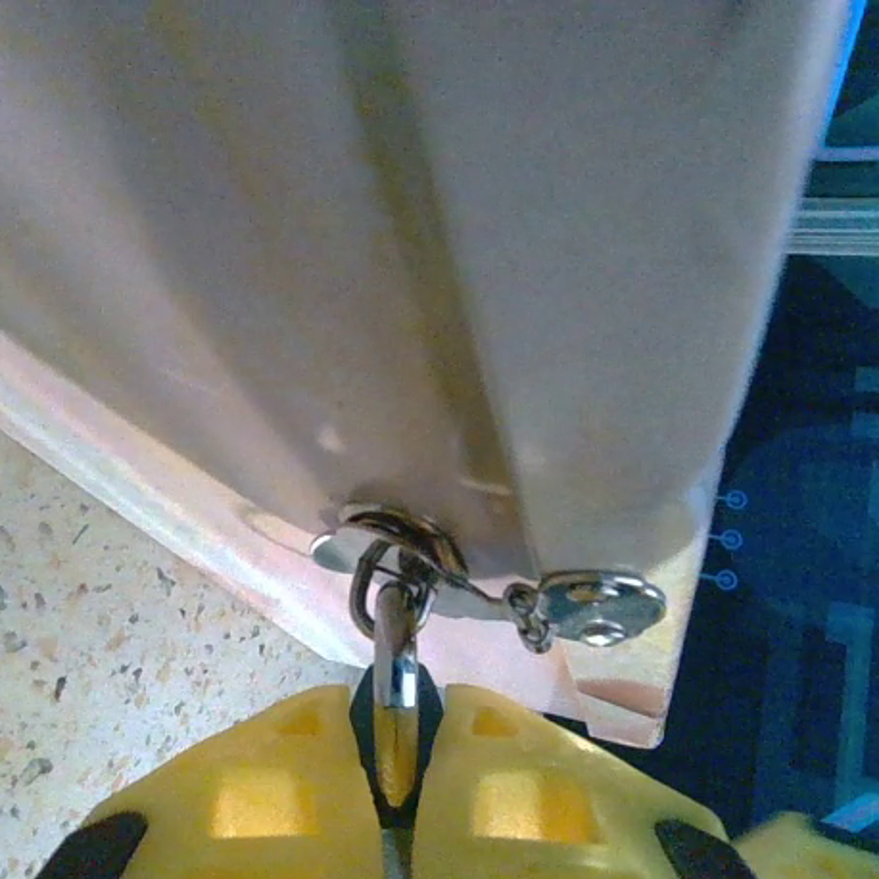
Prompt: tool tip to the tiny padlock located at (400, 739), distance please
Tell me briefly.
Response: The separation between the fingertips and the tiny padlock located at (400, 739) measures 1.9 centimetres.

